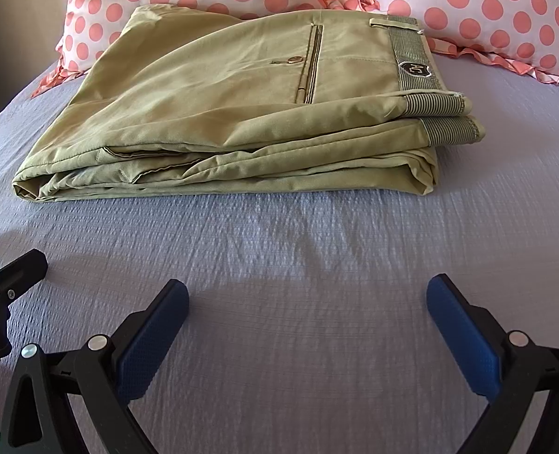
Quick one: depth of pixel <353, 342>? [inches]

4in.

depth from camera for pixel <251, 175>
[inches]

5in.

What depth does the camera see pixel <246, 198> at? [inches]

6in.

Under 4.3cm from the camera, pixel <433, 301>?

No.

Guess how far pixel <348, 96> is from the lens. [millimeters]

149mm.

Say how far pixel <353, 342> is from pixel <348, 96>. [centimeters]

13cm.

